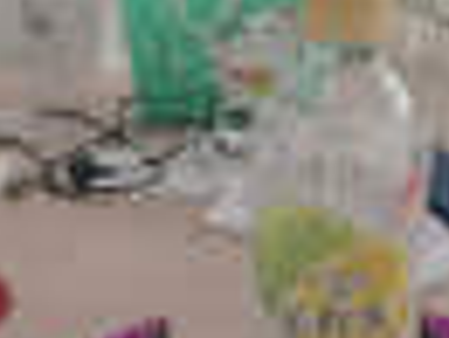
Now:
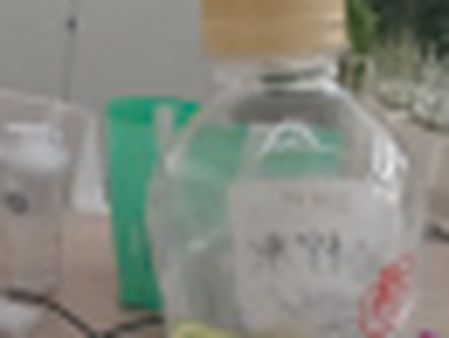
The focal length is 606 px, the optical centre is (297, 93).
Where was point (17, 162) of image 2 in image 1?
out of view
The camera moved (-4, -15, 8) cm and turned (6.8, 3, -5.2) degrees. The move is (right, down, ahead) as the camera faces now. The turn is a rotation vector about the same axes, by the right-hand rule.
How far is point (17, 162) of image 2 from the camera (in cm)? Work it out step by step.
Same point in image 1: out of view, so can't triangulate
Estimated depth ≈ 60.4 cm
